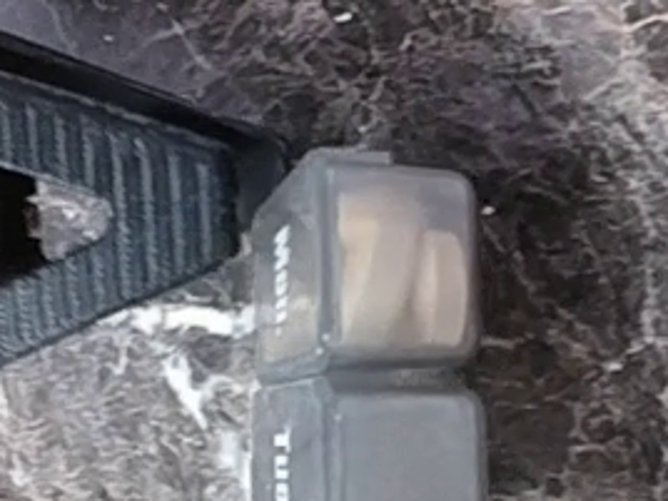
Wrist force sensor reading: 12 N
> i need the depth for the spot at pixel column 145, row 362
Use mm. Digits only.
203
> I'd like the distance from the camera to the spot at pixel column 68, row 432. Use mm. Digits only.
231
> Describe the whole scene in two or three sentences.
A translucent grey pill organizer with lettered compartments sits on a dark marbled surface with pale veins. One compartment holds beige, pill-like pieces. A dark ribbed gripper finger reaches in from the left.
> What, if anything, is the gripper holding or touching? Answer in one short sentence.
The dark ribbed gripper finger appears to be up against a translucent pill organizer, but it isn't clear whether it is gripping it.
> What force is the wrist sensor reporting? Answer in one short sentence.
The wrist sensor is reporting 12 N.
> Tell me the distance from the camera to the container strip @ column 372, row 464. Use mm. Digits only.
98
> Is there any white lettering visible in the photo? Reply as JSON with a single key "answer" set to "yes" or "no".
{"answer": "yes"}
